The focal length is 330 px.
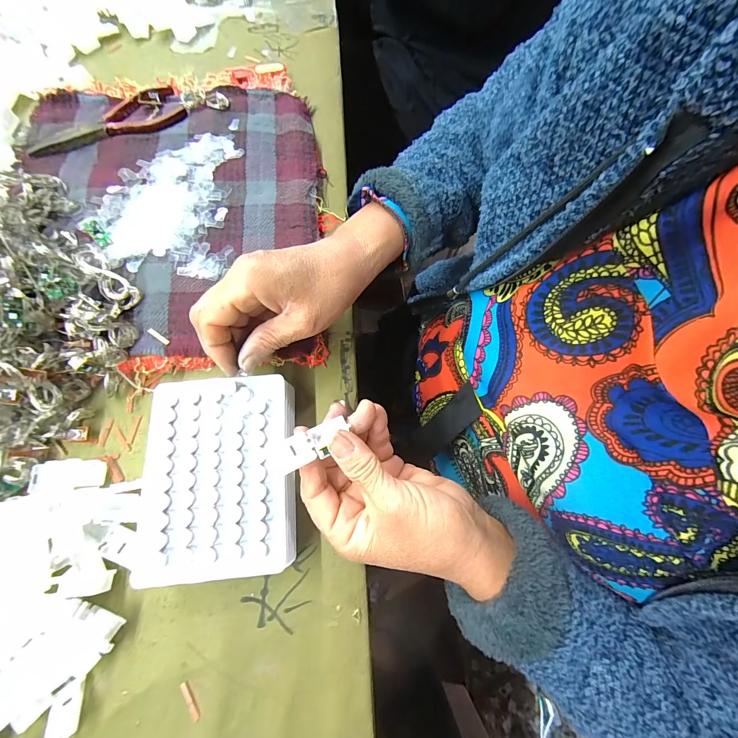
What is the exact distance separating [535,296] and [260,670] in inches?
11.71

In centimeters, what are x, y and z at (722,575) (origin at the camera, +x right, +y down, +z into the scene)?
(16.5, 9.7, 15.2)

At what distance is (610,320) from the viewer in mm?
186

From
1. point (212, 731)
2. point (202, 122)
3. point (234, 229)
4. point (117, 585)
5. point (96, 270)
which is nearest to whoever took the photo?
point (212, 731)

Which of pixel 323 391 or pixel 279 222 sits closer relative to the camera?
pixel 323 391

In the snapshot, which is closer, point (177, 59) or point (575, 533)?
point (575, 533)

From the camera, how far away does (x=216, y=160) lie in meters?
0.33

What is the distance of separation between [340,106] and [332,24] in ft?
0.54

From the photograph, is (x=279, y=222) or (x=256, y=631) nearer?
(x=256, y=631)

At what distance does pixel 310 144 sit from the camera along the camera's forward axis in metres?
0.35

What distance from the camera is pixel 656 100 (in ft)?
0.46

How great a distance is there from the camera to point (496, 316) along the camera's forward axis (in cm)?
23.7

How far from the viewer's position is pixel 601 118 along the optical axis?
0.501 ft

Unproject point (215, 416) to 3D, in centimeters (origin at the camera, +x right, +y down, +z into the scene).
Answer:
(-11.1, 3.5, 23.5)

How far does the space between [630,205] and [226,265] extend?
0.951 feet

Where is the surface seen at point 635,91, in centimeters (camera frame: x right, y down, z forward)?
(11.5, -12.0, 14.0)

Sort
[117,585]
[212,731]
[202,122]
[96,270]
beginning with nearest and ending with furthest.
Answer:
1. [212,731]
2. [117,585]
3. [96,270]
4. [202,122]

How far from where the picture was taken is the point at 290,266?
204mm

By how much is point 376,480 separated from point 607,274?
0.555 ft

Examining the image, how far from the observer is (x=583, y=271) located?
0.18 metres

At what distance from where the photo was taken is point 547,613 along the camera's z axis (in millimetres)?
183

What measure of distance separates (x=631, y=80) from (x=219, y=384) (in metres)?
0.28
